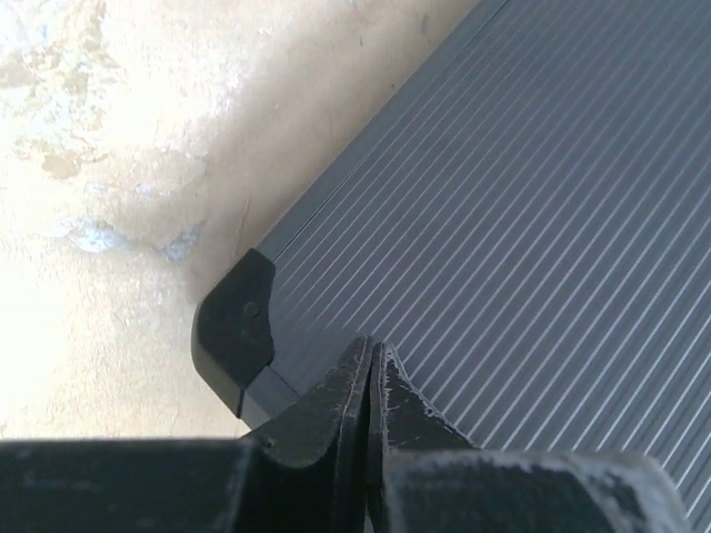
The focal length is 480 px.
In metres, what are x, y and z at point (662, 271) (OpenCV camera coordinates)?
(0.124, 0.002, 0.181)

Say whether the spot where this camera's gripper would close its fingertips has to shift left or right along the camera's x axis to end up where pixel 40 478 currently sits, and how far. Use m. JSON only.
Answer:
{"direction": "left", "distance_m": 0.027}

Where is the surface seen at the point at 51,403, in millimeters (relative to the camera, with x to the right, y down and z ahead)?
(-151, 69, 252)

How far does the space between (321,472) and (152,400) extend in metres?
0.260

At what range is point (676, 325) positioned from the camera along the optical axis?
6.79 inches

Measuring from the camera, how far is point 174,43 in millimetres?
226

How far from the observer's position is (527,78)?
232 mm

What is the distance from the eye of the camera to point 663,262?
182 millimetres

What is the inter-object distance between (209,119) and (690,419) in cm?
24.5

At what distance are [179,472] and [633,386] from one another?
181 millimetres

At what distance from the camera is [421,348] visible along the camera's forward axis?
0.640ft

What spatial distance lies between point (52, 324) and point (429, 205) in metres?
0.187

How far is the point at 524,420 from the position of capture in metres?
0.175

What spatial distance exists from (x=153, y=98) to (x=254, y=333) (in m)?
0.119

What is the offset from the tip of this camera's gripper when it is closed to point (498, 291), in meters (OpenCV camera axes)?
(0.054, -0.015, 0.047)

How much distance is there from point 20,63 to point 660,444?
28.4 cm

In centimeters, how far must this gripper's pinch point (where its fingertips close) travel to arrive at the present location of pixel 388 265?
7.0

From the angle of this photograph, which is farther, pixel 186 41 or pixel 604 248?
pixel 186 41

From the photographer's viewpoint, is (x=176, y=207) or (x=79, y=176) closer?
(x=79, y=176)

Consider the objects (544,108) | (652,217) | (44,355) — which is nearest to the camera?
(652,217)

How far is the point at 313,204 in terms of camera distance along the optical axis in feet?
0.773

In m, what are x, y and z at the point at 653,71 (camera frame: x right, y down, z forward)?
(0.142, -0.093, 0.215)

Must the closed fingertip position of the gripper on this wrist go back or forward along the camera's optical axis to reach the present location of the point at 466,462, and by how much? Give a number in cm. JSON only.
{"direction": "back", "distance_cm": 11.7}

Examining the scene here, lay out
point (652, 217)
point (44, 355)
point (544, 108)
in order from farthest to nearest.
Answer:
1. point (44, 355)
2. point (544, 108)
3. point (652, 217)

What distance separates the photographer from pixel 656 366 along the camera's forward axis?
0.554 feet

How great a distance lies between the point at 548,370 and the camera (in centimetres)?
17.9

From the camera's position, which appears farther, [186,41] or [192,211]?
[192,211]
